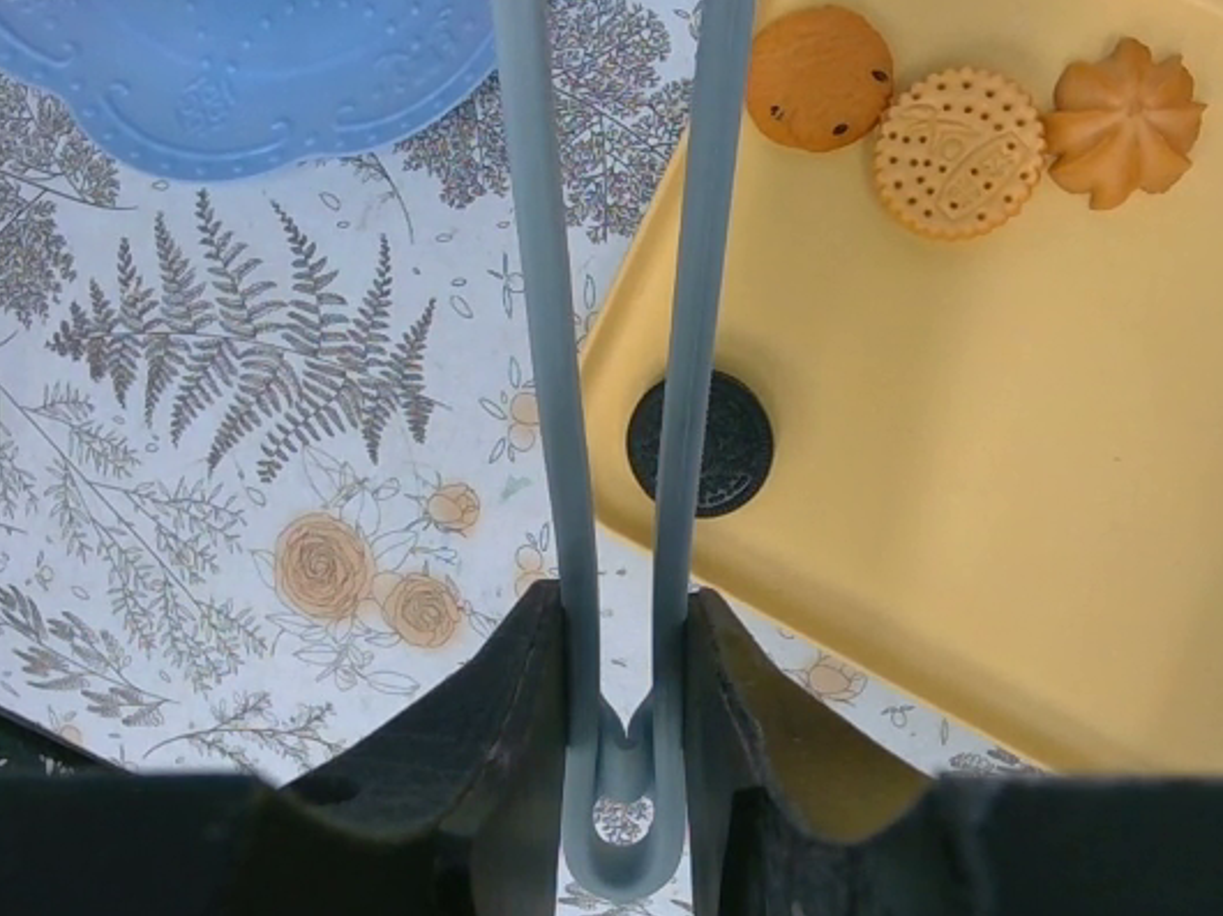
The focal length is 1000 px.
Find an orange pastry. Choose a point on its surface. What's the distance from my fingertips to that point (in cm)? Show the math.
Where the fingertips would meet: at (627, 608), depth ≈ 14.9 cm
Orange pastry: at (1122, 128), depth ≈ 27.3 cm
Ahead = object depth - fingertip depth = 27.3 - 14.9 = 12.4 cm
Right of the fingertips ≈ 13.6 cm
Down from the fingertips ≈ -11.7 cm
Total distance = √(ahead² + right² + down²) = √(12.4² + 13.6² + (-11.7)²) = 21.8 cm
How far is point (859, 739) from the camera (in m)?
0.089
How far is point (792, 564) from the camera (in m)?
0.320
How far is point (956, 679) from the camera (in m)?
0.314
